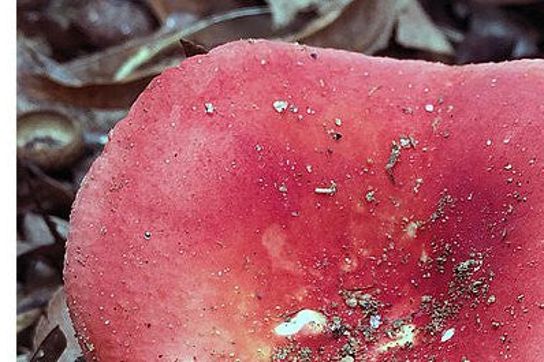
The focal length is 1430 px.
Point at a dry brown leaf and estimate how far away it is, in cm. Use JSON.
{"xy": [133, 62], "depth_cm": 25.5}
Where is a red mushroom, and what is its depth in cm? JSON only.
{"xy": [372, 287], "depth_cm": 20.1}
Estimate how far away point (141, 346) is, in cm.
19.1
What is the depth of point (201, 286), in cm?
19.4
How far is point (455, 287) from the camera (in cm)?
19.7
